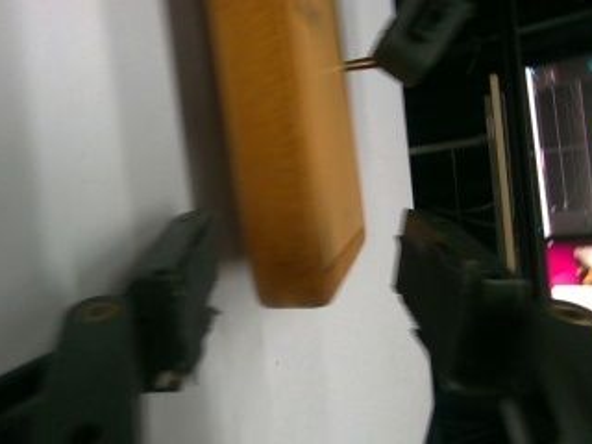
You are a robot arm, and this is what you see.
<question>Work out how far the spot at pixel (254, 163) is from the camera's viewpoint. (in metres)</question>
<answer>0.097 m</answer>
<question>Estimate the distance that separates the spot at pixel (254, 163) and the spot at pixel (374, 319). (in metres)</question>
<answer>0.226 m</answer>
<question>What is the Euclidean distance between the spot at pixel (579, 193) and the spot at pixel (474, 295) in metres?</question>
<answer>1.785 m</answer>
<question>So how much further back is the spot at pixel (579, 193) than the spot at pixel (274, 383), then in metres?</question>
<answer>1.385 m</answer>
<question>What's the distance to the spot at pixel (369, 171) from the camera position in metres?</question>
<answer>0.312 m</answer>
